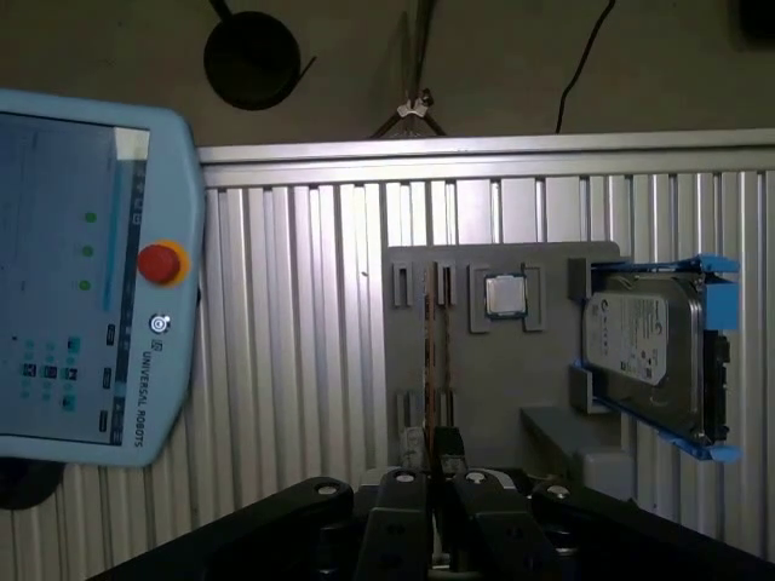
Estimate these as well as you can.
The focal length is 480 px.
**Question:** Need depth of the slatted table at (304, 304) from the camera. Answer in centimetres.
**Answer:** About 41.9 centimetres

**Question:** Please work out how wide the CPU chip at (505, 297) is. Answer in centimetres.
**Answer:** About 3.4 centimetres

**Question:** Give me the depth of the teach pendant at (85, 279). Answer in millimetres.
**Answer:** About 387 millimetres

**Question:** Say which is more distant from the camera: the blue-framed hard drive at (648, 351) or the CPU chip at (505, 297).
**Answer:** The CPU chip

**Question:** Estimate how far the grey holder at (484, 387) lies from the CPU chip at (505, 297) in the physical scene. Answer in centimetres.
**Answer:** About 8.2 centimetres

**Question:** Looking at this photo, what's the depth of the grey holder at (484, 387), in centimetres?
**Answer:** About 41.8 centimetres

